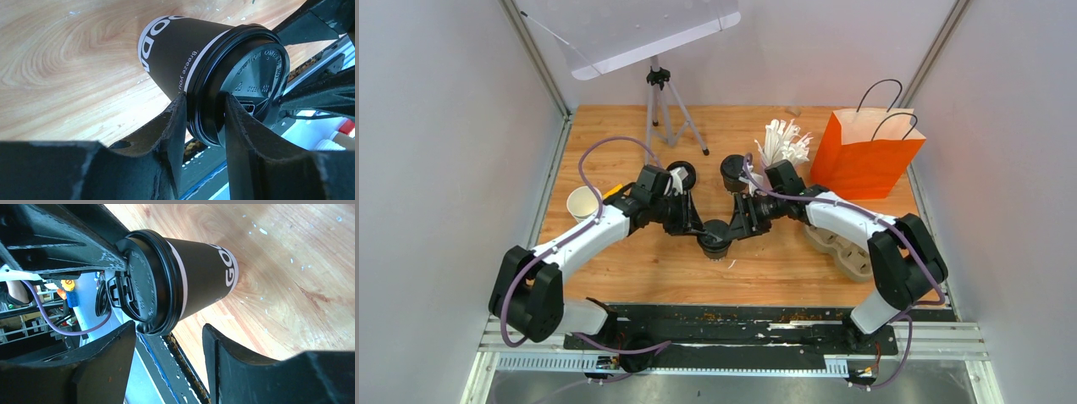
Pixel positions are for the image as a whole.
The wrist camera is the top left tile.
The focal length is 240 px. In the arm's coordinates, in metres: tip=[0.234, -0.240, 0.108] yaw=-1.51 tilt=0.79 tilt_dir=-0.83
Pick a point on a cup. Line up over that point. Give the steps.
Cup: pixel (171, 54)
Spot straight below the gripper: (144, 55)
Gap right in the image ≈ -0.003 m
Gap up in the image ≈ 0.018 m
Image right, in the arm's axes = (cos(yaw), sin(yaw)) = (cos(-1.51), sin(-1.51)) = (0.061, -0.998)
Image up, in the arm's axes = (-sin(yaw), cos(yaw)) = (0.998, 0.061)
Move = gap right * image right + gap up * image up = -0.003 * (0.061, -0.998) + 0.018 * (0.998, 0.061) = (0.018, 0.004) m
Target = tip + move = (0.234, -0.240) + (0.018, 0.004) = (0.252, -0.236) m
Length of the move = sqrt(0.018^2 + 0.004^2) = 0.018 m
Lined up to begin with (within 0.02 m)? 0.018 < 0.02, so yes
